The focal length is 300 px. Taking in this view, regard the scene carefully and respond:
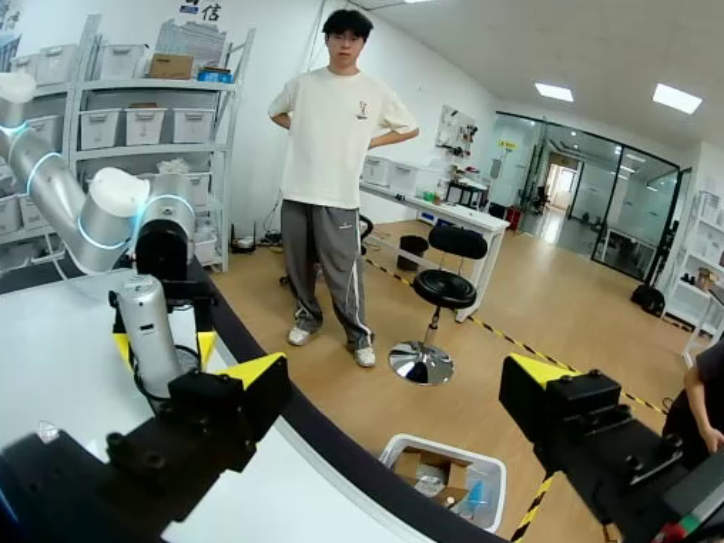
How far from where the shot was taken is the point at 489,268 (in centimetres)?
213.9

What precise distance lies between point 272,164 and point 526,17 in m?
2.927

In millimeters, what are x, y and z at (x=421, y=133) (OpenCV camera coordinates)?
(819, -1962, 3885)

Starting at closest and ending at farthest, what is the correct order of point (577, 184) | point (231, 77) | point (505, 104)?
1. point (231, 77)
2. point (577, 184)
3. point (505, 104)

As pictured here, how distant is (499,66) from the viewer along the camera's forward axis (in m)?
3.297

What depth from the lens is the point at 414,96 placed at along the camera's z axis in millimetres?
3506

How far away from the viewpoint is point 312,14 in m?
2.081

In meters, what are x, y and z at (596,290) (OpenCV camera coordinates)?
(3.096, 0.309, 3.102)

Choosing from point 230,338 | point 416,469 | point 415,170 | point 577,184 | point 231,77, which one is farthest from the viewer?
point 577,184

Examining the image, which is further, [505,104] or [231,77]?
[505,104]

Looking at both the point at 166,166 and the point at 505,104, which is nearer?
the point at 166,166

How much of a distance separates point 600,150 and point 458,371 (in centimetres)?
549.5

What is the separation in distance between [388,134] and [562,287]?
9.829 ft

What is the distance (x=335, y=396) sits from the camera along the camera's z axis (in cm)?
135.5

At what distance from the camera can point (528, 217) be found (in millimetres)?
5199

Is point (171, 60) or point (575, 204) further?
point (575, 204)

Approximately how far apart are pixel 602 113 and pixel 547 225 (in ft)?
8.322

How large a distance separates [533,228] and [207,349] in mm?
6087

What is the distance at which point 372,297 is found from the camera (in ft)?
7.546

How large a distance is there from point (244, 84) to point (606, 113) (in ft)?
17.846

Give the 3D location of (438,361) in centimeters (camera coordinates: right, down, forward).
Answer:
(43.5, 52.9, 165.7)

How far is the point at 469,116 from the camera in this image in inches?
178.28

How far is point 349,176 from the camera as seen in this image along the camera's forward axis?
1.267 m
